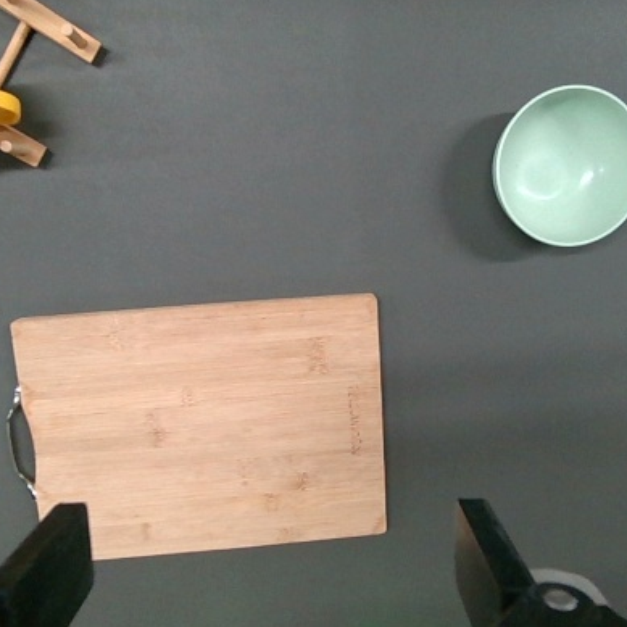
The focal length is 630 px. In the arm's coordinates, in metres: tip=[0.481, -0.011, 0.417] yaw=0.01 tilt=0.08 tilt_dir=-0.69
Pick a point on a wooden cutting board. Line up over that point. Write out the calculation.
Wooden cutting board: pixel (218, 426)
Going straight down, the gripper lands at: (275, 311)
Gap right in the picture: about -0.056 m
Gap up in the picture: about -0.108 m
Picture right, in the arm's axes = (cos(yaw), sin(yaw)) = (cos(0.01), sin(0.01)) = (1.000, 0.010)
Picture up, in the arm's axes = (-sin(yaw), cos(yaw)) = (-0.010, 1.000)
Move = gap right * picture right + gap up * picture up = -0.056 * (1.000, 0.010) + (-0.108) * (-0.010, 1.000) = (-0.055, -0.109) m
Goal = tip + move = (0.481, -0.011) + (-0.055, -0.109) = (0.426, -0.120) m
Distance to move = sqrt((-0.055)^2 + (-0.109)^2) = 0.122 m
Lined up to begin with (within 0.02 m)? 0.122 >= 0.02, so no
